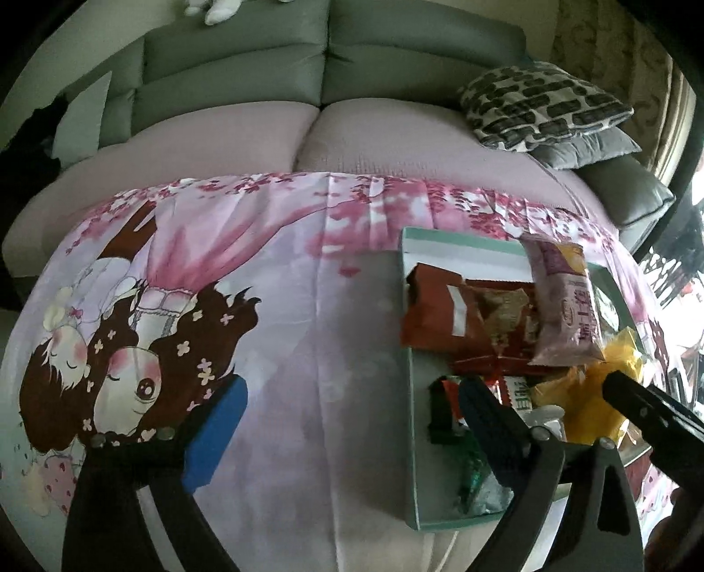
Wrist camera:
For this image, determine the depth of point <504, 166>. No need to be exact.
about 398 mm
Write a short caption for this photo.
A tray of packaged snacks sits on a table covered in a cartoon print, in front of a sofa.
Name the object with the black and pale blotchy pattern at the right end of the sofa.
A cushion
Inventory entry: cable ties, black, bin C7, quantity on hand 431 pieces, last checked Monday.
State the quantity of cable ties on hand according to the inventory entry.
431 pieces
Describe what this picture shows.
A robot's or hand-held gripper's dark jaws reach over a table with a pink cartoon-print cloth and a tray of wrapped packets, with a sofa behind it.
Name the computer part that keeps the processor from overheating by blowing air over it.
The cooling fan
